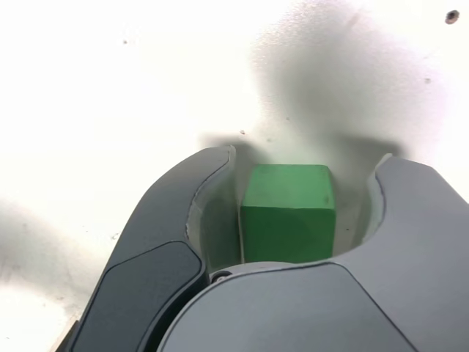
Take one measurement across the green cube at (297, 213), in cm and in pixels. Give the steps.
Actual size: about 3.9 cm
Edges: (241, 213), (335, 213)
Size in the image = 335 - 241 = 94 px
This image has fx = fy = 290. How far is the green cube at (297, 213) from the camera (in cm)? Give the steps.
Distance = focal length * actual size / size in the image = 290 * 3.9 / 94 = 12.0 cm
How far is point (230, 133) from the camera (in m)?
0.151
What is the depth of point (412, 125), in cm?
13.2
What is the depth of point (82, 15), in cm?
13.6
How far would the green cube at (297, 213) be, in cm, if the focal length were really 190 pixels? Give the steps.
Distance = focal length * actual size / size in the image = 190 * 3.9 / 94 = 7.9 cm
